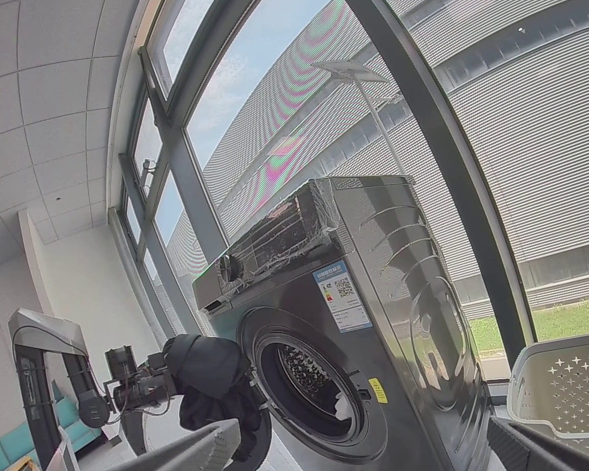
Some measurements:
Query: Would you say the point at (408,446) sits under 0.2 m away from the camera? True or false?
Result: false
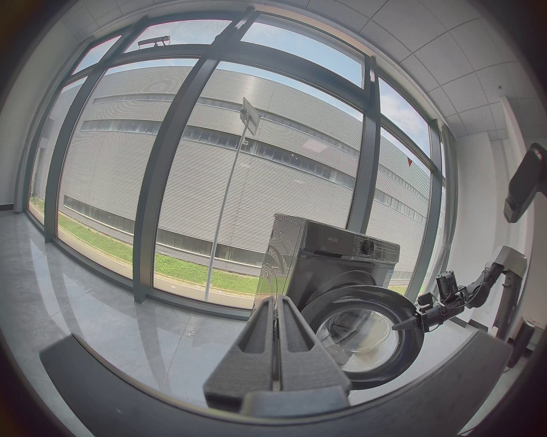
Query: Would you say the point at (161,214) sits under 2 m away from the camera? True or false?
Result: true
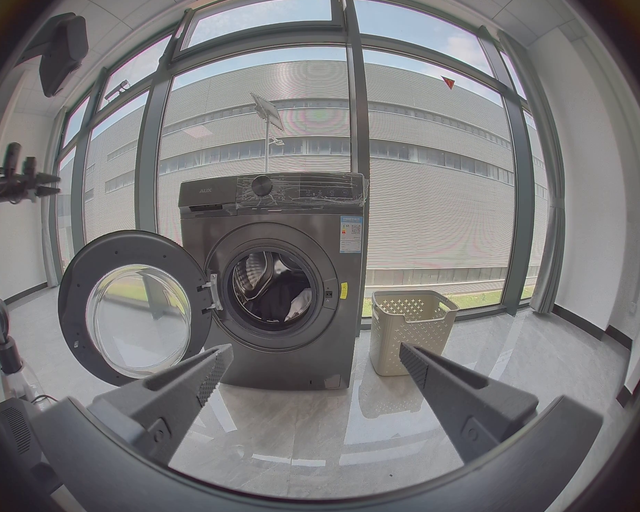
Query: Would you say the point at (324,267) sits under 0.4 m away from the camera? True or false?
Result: false
